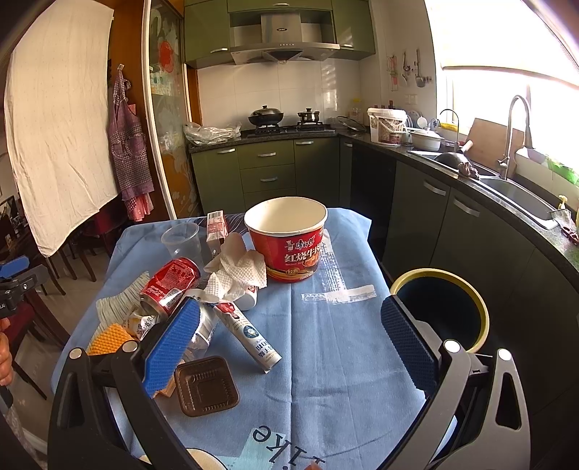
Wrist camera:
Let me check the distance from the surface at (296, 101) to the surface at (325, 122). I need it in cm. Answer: Around 37.5 centimetres.
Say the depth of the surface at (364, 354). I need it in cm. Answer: Around 24.2 centimetres.
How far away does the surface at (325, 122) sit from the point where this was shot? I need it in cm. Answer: Around 209.6 centimetres.
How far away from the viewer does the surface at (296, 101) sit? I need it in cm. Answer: Around 196.7 centimetres.
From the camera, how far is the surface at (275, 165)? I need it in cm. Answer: Around 179.6 centimetres.
